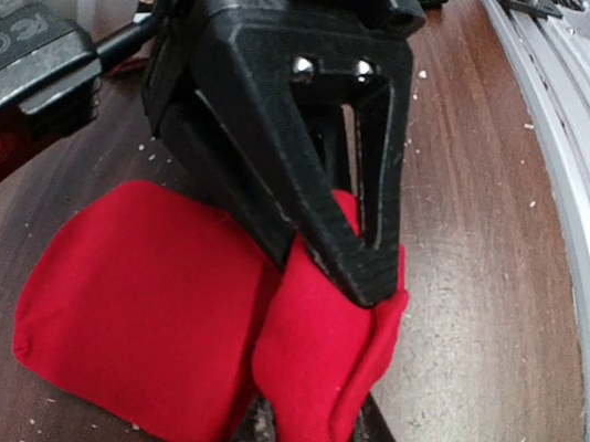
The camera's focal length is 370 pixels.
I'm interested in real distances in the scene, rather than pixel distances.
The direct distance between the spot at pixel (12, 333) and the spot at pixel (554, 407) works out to 0.204 m.
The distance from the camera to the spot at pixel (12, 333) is 0.114 m.
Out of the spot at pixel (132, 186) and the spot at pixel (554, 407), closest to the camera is the spot at pixel (554, 407).
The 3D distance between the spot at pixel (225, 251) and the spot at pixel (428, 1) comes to 0.250 m.
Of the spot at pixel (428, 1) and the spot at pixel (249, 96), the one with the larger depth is the spot at pixel (428, 1).
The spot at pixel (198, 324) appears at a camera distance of 0.112 m.
